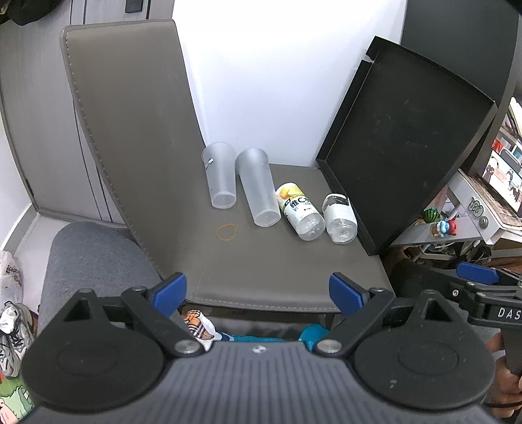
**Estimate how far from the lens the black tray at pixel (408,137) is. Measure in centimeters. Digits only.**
39.4

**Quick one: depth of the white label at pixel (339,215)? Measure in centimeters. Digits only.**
47.9

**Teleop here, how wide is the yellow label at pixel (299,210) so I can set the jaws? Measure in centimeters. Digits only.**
5.7

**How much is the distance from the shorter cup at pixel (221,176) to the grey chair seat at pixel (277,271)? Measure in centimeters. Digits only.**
23.3

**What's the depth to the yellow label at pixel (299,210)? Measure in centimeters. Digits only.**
48.4

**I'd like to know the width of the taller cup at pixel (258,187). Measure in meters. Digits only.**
0.066

